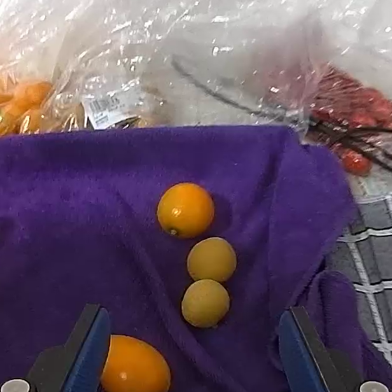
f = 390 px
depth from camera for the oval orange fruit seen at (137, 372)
16.2 centimeters
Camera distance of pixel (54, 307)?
21.3 centimeters
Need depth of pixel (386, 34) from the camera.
31.7 centimeters
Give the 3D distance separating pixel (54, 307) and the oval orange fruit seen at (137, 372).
7.7 centimeters
